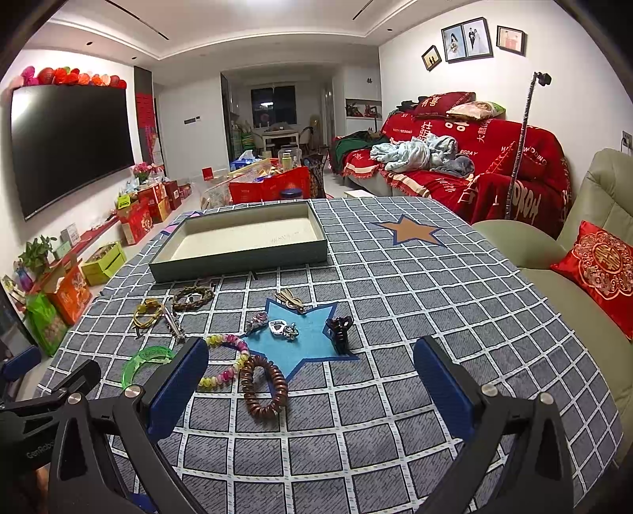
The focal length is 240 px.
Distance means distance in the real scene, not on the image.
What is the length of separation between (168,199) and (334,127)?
3.955 meters

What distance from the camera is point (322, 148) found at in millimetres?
5065

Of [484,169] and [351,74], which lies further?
[351,74]

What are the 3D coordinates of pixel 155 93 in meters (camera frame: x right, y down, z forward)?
(-3.142, -3.607, 3.179)

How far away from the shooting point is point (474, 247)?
1.287 feet

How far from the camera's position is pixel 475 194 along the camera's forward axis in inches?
32.40

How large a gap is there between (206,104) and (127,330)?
513.3 centimetres

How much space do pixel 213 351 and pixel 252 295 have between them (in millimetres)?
99

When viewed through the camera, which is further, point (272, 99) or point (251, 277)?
point (272, 99)

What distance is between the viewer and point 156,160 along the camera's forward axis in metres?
2.991

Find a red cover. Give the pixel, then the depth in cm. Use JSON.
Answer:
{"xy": [480, 166], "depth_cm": 127.6}

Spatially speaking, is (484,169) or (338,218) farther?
(484,169)

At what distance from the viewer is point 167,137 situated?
377.2 centimetres

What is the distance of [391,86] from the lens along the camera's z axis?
2.682 m

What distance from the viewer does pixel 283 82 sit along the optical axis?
4.538m

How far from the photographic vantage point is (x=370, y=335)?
0.801 feet

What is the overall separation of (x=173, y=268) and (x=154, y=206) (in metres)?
2.534

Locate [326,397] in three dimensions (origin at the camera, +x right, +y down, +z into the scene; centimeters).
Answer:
(1.4, 10.8, 18.8)
